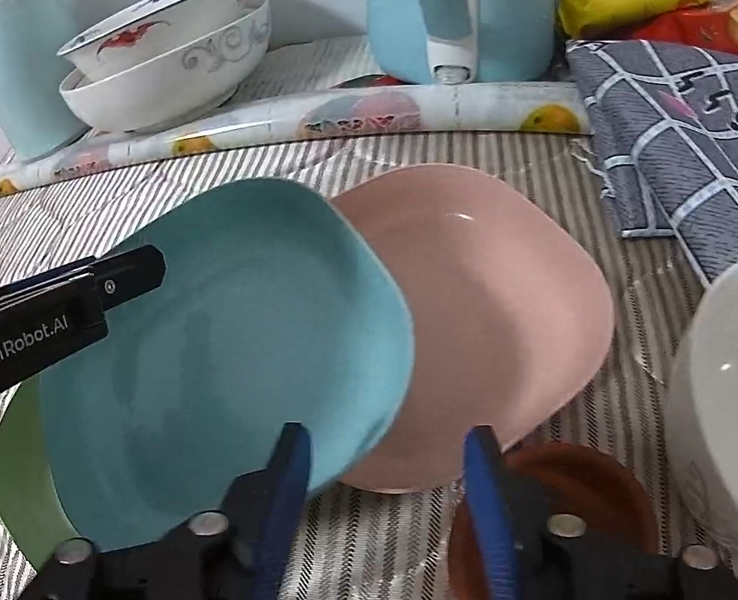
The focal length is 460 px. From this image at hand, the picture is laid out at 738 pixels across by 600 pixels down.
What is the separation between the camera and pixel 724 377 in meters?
0.17

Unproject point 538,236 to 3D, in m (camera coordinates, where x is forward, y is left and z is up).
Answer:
(0.200, -0.077, 0.029)

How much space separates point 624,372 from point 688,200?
8.4cm

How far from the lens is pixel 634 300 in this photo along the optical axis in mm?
199

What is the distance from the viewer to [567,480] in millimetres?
140

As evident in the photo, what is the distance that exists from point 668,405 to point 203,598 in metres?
0.16

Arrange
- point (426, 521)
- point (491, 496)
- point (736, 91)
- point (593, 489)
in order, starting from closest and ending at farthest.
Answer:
point (491, 496)
point (593, 489)
point (426, 521)
point (736, 91)

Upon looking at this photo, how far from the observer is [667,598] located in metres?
0.05

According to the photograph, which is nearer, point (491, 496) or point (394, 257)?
point (491, 496)

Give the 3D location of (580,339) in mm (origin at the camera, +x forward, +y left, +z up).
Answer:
(174, -86, -15)

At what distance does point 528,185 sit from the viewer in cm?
25.1

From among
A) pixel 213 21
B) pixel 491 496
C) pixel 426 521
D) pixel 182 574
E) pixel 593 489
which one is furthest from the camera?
pixel 213 21

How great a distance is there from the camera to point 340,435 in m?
0.14

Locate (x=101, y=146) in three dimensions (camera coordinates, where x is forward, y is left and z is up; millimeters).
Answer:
(325, 224, 130)

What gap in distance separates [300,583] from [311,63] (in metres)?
0.40

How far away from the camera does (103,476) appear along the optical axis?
0.473 feet

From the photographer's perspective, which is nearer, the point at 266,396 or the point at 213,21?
the point at 266,396

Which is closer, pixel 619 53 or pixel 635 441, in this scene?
pixel 635 441

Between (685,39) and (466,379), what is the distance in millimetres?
304

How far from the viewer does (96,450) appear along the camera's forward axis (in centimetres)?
14.9

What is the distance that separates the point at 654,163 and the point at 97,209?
368 mm

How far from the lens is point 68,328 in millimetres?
103

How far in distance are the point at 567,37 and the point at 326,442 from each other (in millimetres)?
335
